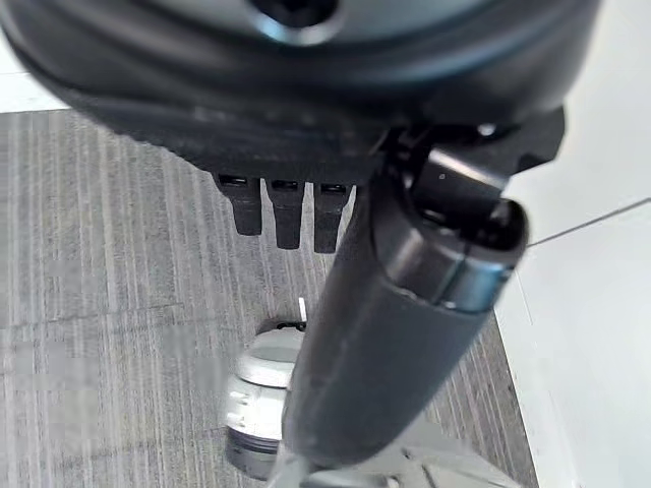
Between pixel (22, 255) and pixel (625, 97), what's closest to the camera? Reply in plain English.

Of the two, pixel (22, 255) and pixel (625, 97), the one nearest the camera is pixel (625, 97).

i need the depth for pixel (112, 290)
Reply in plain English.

The depth of pixel (112, 290) is 56.3 centimetres.

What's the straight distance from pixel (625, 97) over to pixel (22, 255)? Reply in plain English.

The distance separating pixel (625, 97) and pixel (22, 255) is roughly 95.1 centimetres.

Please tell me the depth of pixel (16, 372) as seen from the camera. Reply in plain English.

The camera is separated from pixel (16, 372) by 48.9 centimetres.

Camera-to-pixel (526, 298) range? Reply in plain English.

The estimated depth of pixel (526, 298) from the camera is 59.6 centimetres.

